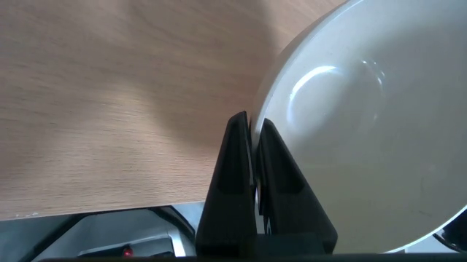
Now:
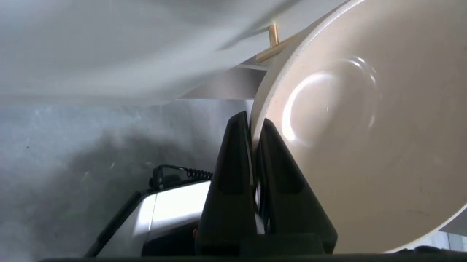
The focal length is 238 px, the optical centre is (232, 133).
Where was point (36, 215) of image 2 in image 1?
out of view
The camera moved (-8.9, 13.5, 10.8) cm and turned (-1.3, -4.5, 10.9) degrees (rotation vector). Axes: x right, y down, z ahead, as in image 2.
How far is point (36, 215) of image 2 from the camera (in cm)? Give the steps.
Match in image 1: out of view, so can't triangulate
Depth ≈ 55.1 cm
